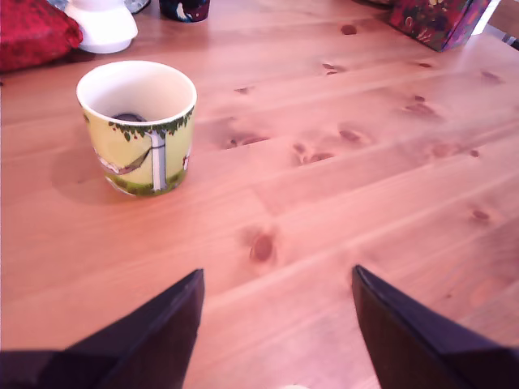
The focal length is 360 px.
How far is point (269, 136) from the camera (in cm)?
38.9
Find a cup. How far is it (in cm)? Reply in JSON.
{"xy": [139, 125], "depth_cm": 24.5}
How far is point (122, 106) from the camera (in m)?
0.304
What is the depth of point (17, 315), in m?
0.229
